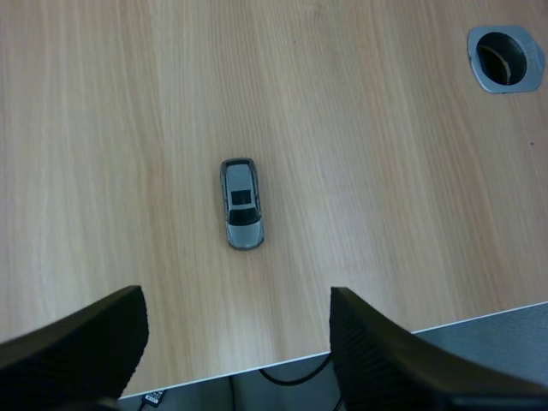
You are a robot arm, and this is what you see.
the surface at (147, 190) depth value = 10 inches
the surface at (159, 330) z-depth = 9 inches
round grommet position in the image = (504, 58)
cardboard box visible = no
